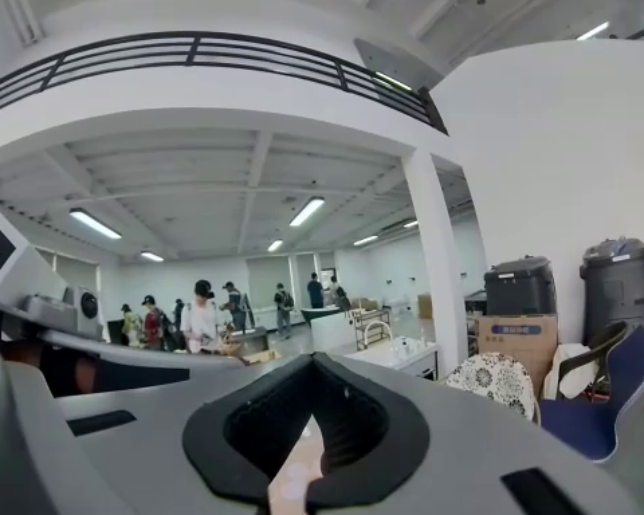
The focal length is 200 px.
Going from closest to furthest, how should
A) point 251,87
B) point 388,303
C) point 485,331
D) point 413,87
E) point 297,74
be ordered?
point 251,87 < point 485,331 < point 297,74 < point 413,87 < point 388,303

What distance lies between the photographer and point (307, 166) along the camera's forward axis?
2.340 meters

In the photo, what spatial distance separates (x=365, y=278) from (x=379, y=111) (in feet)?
13.733

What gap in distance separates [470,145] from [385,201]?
2.005 m

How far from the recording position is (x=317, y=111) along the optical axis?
131.2 cm

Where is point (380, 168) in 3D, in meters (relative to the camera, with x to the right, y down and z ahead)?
(0.810, -1.225, 2.623)

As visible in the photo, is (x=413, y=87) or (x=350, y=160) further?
(x=413, y=87)

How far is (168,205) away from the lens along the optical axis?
2.458 meters

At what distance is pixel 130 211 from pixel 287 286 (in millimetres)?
3736

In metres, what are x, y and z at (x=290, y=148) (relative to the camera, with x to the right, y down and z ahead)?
(-0.318, -1.134, 1.936)

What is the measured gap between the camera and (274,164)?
84.77 inches

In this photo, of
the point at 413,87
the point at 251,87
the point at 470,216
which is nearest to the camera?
the point at 251,87

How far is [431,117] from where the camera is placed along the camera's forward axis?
7.987 feet

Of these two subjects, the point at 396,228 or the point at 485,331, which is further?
the point at 396,228

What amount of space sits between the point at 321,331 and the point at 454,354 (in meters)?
3.076

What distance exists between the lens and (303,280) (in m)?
5.063

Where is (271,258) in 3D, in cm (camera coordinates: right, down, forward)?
(-128.6, 1.8, 509.1)

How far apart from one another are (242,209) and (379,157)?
2.220 meters

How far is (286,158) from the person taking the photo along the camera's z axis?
2096 millimetres

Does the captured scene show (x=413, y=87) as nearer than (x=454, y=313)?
No

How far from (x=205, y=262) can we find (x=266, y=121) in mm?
4453

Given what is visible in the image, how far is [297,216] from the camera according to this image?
3.239m

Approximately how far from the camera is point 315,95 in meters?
1.343
